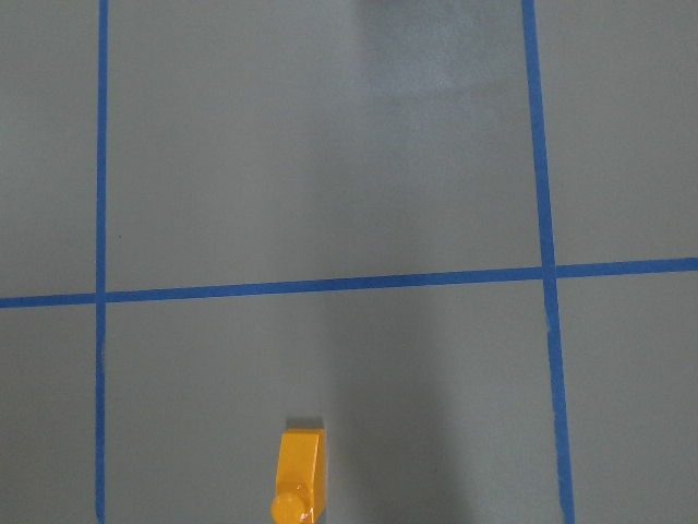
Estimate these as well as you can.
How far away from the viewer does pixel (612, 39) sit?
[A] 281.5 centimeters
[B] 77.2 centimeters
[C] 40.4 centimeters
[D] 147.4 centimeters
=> [C] 40.4 centimeters
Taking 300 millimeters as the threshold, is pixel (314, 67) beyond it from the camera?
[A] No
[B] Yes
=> [B] Yes
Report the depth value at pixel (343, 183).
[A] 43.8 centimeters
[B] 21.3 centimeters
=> [A] 43.8 centimeters
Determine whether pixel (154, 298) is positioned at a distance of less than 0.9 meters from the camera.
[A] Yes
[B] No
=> [A] Yes
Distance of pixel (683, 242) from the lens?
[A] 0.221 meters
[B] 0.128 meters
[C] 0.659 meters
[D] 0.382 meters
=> [D] 0.382 meters
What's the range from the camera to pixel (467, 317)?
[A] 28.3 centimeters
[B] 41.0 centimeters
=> [B] 41.0 centimeters
